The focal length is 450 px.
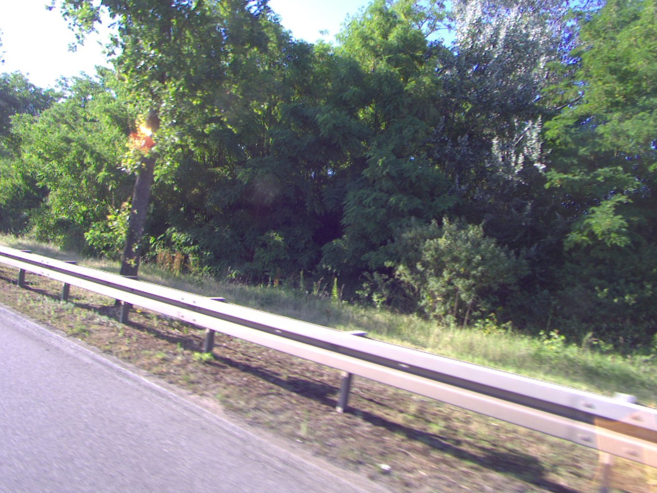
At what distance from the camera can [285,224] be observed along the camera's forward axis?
18.8 metres

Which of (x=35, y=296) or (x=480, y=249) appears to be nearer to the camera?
(x=35, y=296)

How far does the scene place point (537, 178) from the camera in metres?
13.1

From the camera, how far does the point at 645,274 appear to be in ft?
36.3

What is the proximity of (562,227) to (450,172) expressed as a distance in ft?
13.7

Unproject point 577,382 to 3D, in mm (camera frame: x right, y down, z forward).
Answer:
(3723, 1959, 6751)

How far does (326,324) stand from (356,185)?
6.21 metres

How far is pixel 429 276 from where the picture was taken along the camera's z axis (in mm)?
10905

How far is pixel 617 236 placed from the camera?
10.4 meters

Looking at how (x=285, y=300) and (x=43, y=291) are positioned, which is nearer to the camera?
(x=43, y=291)

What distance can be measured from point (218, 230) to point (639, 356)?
1323cm

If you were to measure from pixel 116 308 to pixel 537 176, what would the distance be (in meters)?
10.7

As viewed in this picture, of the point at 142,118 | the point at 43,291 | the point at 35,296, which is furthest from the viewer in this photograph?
the point at 43,291

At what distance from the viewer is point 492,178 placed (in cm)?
1221

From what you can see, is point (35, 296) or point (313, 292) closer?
point (35, 296)

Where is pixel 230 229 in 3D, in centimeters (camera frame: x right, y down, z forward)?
(-376, -62, 1711)

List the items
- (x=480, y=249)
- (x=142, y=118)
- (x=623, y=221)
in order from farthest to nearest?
(x=623, y=221), (x=480, y=249), (x=142, y=118)

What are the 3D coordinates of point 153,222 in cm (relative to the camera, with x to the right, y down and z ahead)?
(-770, -100, 1947)

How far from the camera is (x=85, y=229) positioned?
1925 cm

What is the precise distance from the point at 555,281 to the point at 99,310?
1162 cm

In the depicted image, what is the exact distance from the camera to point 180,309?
16.7 feet

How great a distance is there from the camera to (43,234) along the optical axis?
22.4 metres

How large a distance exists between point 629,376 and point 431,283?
440 cm
